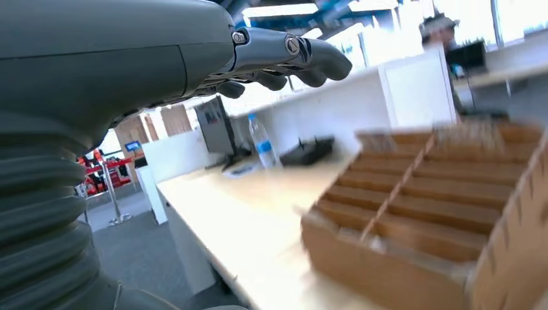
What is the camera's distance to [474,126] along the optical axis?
9.77 inches
